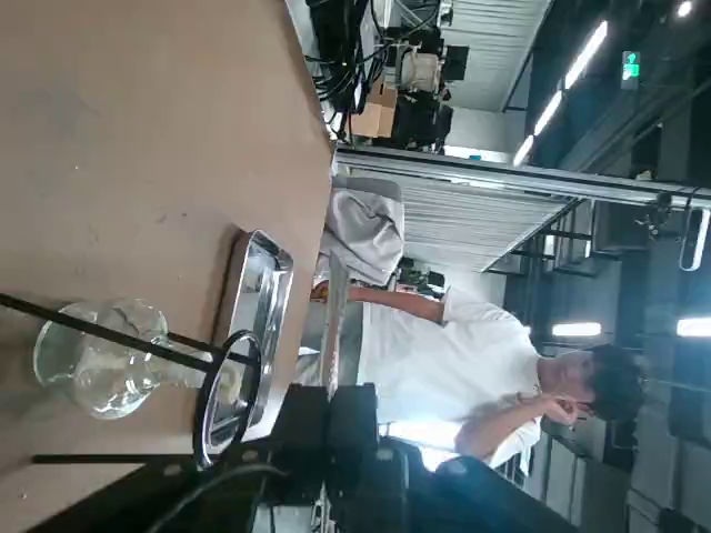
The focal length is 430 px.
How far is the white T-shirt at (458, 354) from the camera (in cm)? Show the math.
True size: about 56.5 cm
Opposite edges: (360, 356), (536, 354)
Size in the image = sqrt((536 - 360)^2 + (356 - 354)^2) = 176 px
Depth = focal length * true size / size in the image = 430 * 56.5 / 176 = 138.0 cm
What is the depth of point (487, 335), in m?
1.37
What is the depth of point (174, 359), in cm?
22.5
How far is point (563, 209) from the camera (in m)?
5.03
